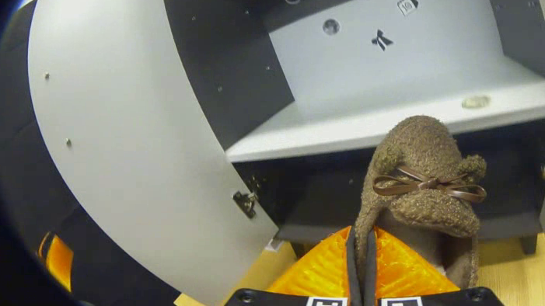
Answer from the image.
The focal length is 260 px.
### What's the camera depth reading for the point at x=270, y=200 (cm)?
46.4

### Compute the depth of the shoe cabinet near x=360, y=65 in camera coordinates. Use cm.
47.9

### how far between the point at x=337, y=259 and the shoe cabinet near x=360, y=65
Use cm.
48.5

